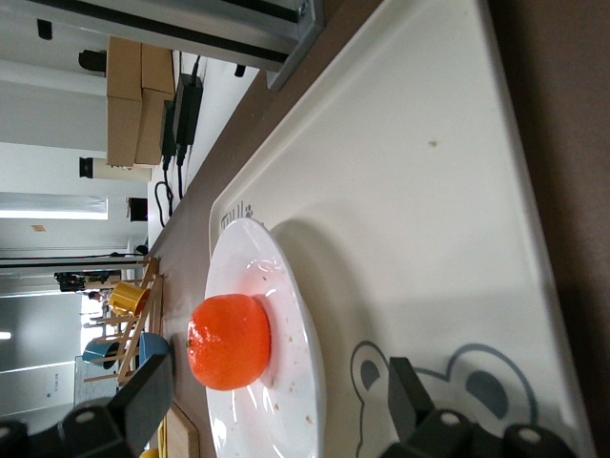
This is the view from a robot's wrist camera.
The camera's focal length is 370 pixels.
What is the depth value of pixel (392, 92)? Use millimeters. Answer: It's about 181 millimeters away.
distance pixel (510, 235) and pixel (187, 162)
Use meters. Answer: 0.616 meters
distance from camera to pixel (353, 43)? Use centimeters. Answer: It's roughly 19.7 centimeters from the lens.
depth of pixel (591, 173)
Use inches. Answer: About 4.2 inches from the camera.
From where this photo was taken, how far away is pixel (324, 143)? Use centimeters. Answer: It's roughly 23.5 centimeters from the lens.
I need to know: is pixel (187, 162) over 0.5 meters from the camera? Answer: yes
